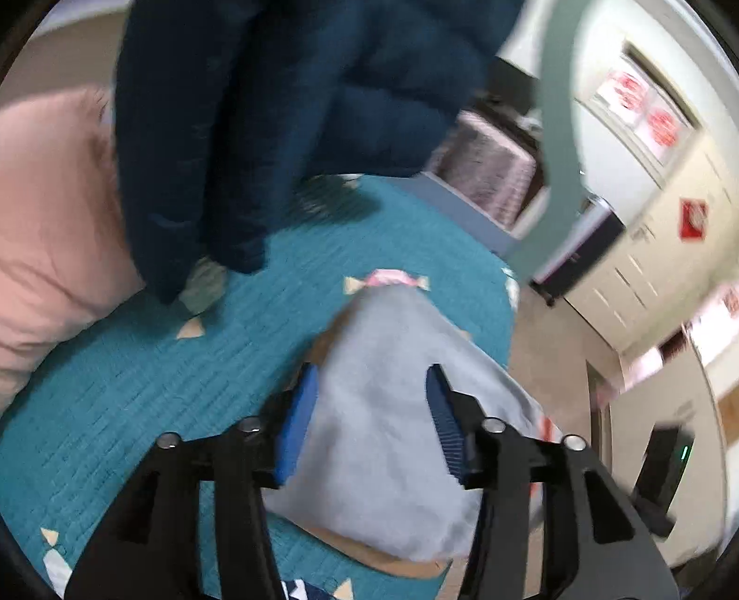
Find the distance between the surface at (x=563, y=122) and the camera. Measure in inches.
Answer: 17.5 in.
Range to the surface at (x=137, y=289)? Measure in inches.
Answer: 10.3 in.
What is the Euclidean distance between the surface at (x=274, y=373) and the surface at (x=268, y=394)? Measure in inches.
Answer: 1.1 in.
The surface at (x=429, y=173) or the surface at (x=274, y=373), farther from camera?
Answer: The surface at (x=429, y=173).
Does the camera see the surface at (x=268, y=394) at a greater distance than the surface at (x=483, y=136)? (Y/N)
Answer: N.
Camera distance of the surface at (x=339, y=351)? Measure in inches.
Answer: 8.3 in.
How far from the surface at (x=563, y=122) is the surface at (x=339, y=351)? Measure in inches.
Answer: 26.7 in.
